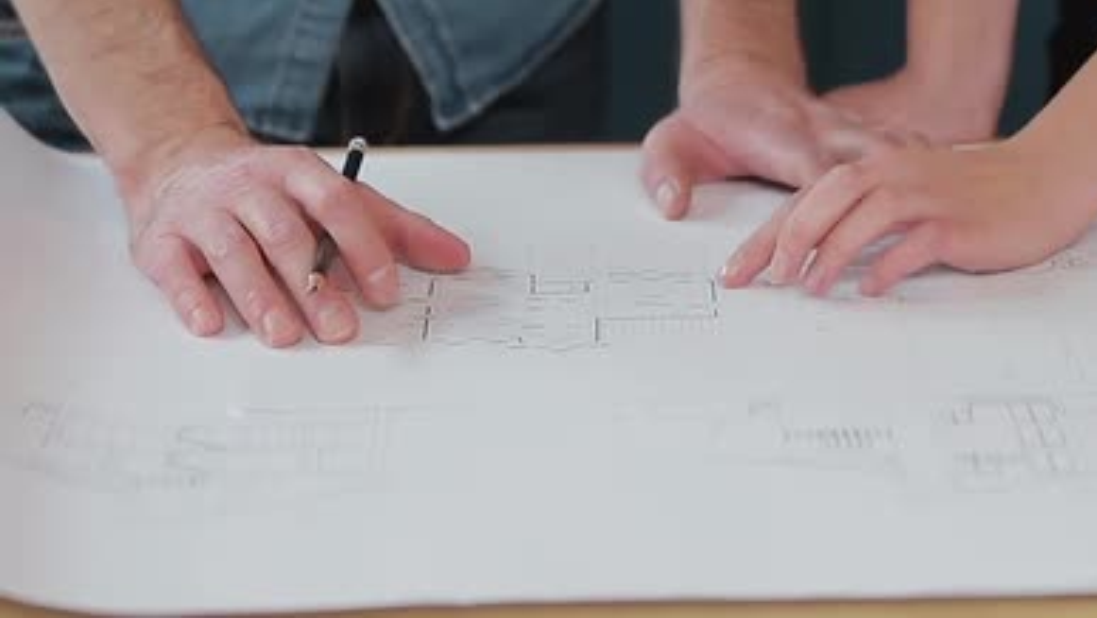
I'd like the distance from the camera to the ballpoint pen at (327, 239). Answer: The camera is 61.3 inches from the ballpoint pen at (327, 239).
